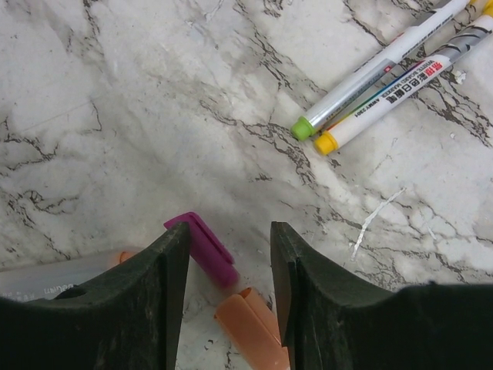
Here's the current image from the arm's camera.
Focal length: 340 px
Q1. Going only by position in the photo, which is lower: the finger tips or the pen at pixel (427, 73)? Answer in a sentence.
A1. The finger tips are lower in the photo.

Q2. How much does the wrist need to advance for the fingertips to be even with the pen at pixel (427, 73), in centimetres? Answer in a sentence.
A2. Depth-wise, along the approach, the pen at pixel (427, 73) lies in front of the fingers by 5.6 centimetres.

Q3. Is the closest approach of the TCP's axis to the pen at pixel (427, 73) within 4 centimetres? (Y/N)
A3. N

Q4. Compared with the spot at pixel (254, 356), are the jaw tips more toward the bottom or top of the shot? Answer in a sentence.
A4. The jaw tips are closer to the top edge than the spot at pixel (254, 356).

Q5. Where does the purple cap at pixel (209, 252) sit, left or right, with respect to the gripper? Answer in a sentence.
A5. The side of the gripper that the purple cap at pixel (209, 252) is on is the left.

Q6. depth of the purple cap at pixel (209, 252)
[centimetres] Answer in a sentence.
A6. Measured from the camera, the purple cap at pixel (209, 252) is 16.0 centimetres away.

